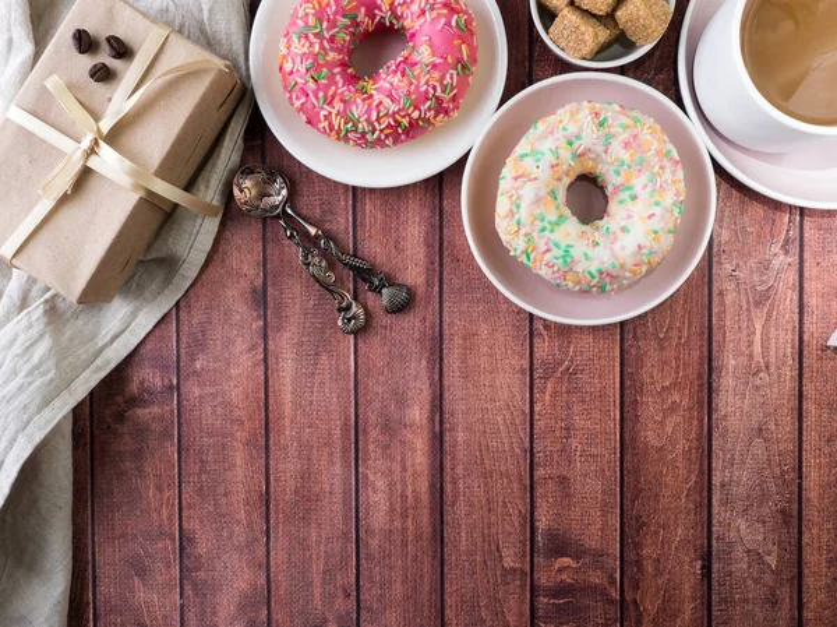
Query: Does a 0.009 m opening suffice to grasp the brown sugar cube seen at (x=578, y=32) across its width? Write 1 for yes and 0 for no.
Result: 0
Query: Please check if the pink ceramic plate seen at (x=529, y=279)'s width goes beyond 0.2 m. Write 1 for yes and 0 for no.
Result: 0
Query: Verify: width of the white glazed donut seen at (x=624, y=185) > 0.12 m? Write 1 for yes and 0 for no.
Result: 0
Query: how far is it the ornate silver spoon seen at (x=353, y=263) to the white glazed donut seen at (x=624, y=185)
Give it in metres. Leave out the unit.
Result: 0.141
